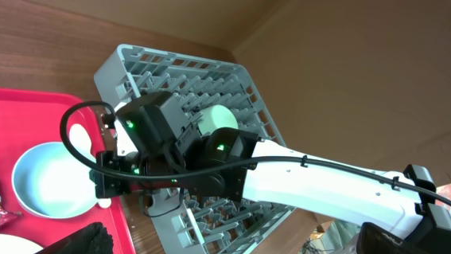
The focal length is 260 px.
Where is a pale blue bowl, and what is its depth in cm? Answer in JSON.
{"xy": [52, 183], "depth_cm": 40.4}
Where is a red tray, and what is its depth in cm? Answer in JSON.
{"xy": [21, 114], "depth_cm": 41.9}
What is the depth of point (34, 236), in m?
0.36
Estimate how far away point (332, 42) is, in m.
0.88
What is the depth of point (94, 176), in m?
0.36
